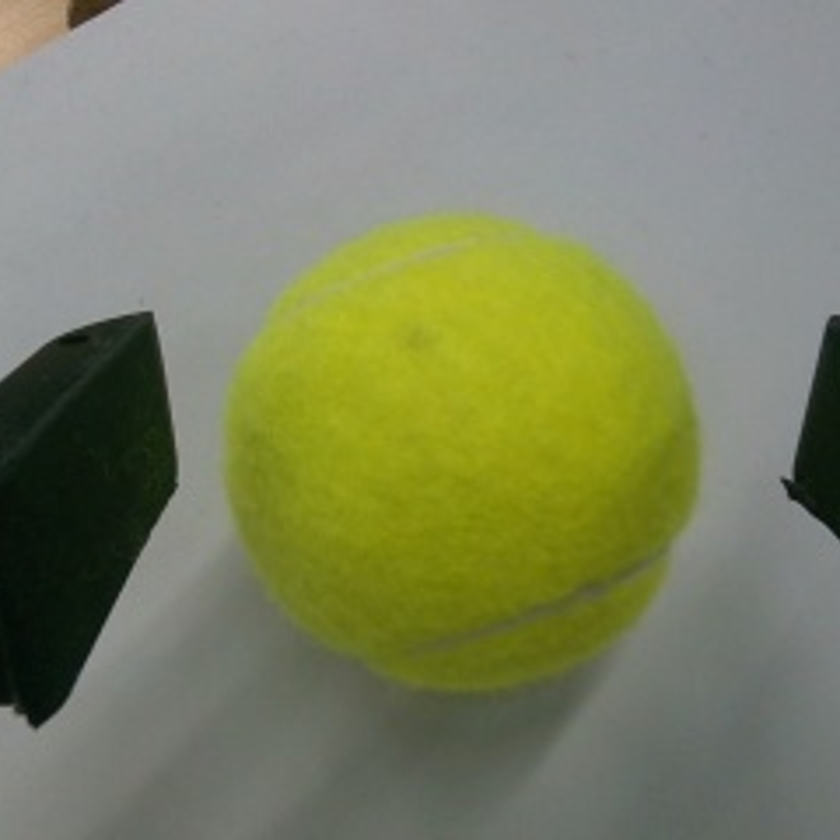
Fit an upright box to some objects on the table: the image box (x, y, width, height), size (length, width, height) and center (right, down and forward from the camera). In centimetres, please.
- yellow tennis ball: [224, 217, 476, 473]; [5.7, 5.1, 6.3]; [0.4, 1.1, 11.0] cm

